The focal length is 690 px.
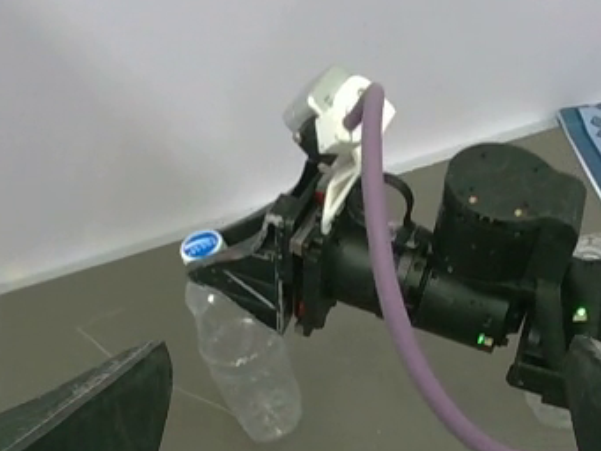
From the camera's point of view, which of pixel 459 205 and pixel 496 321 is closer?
pixel 459 205

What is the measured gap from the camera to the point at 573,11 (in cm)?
81.8

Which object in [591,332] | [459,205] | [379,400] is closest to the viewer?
[459,205]

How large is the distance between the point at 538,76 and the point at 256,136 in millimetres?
368

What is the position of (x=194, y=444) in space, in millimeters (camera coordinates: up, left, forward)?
(-203, 97, 634)

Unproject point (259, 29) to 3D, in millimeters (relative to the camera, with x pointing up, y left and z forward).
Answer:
(203, 41, 734)

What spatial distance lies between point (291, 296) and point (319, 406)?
25.6 centimetres

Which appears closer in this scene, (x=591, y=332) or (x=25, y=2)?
(x=591, y=332)

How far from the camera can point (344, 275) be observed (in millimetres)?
392

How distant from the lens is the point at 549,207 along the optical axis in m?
0.317

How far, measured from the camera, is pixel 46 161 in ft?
2.515

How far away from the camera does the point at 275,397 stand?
554 mm

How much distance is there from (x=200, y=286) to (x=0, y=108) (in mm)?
370

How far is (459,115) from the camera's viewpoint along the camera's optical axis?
0.873 m

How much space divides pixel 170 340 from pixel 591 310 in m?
0.480

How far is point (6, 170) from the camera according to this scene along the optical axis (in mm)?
760

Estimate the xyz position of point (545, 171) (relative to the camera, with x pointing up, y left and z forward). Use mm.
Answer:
(27, -121, 333)

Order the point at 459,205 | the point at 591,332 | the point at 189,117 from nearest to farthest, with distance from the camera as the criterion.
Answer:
the point at 459,205
the point at 591,332
the point at 189,117

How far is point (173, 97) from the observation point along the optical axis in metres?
0.757

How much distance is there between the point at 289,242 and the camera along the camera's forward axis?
14.87 inches

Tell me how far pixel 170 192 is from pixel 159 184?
0.74 inches

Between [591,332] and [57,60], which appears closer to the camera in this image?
[591,332]

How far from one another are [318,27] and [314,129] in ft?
1.422
